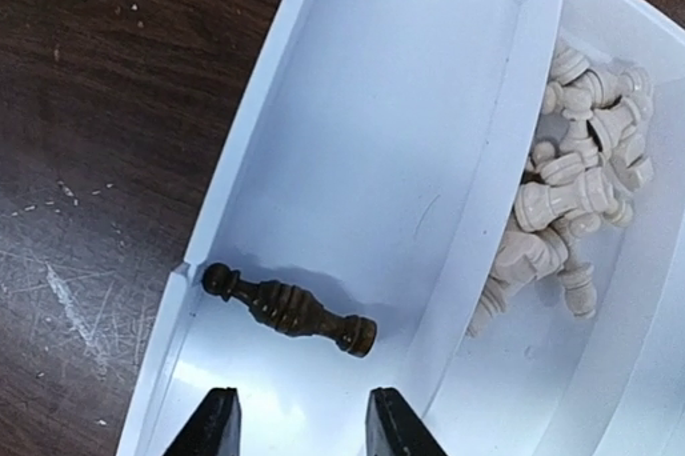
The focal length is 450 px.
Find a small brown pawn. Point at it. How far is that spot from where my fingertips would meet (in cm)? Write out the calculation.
Where the fingertips would meet: at (303, 411), depth ≈ 9.2 cm
Small brown pawn: at (287, 310), depth ≈ 13.6 cm
Ahead = object depth - fingertip depth = 13.6 - 9.2 = 4.4 cm
Right of the fingertips ≈ -0.4 cm
Down from the fingertips ≈ -1.1 cm
Straight-line distance = √(ahead² + right² + down²) = √(4.4² + (-0.4)² + (-1.1)²) = 4.6 cm
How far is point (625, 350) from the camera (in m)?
0.133
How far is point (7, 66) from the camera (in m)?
0.151
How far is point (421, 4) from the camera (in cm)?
15.6
